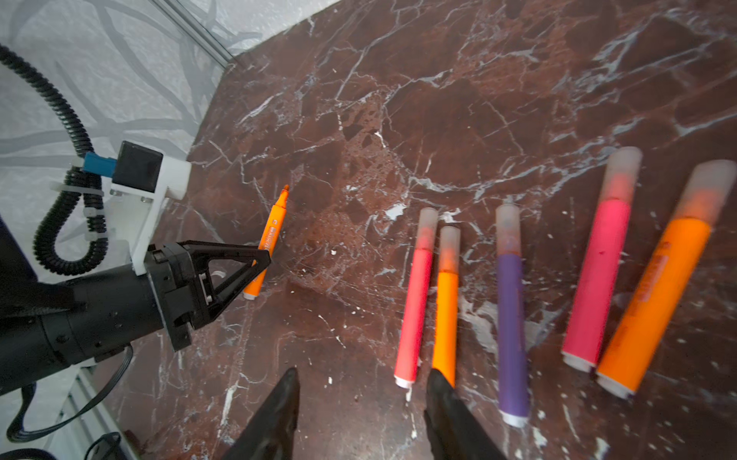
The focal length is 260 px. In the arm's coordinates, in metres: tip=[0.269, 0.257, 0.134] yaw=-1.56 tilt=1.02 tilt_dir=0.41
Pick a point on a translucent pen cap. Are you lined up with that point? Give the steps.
Translucent pen cap: at (427, 227)
Spot straight below the gripper: (446, 370)
Gap right in the picture ≈ 0.002 m
Gap up in the picture ≈ 0.102 m
Picture right, in the arm's axes = (cos(yaw), sin(yaw)) = (cos(-1.56), sin(-1.56)) = (0.011, -1.000)
Picture up, in the arm's axes = (-sin(yaw), cos(yaw)) = (1.000, 0.011)
Move = gap right · picture right + gap up · picture up = 0.002 · (0.011, -1.000) + 0.102 · (1.000, 0.011) = (0.102, -0.001) m
Goal = tip + move = (0.269, 0.257) + (0.102, -0.001) = (0.371, 0.256) m
Distance to move = √(0.102² + (-0.001)²) = 0.102 m
Lined up (within 0.02 m)? 0.102 ≥ 0.02, so no
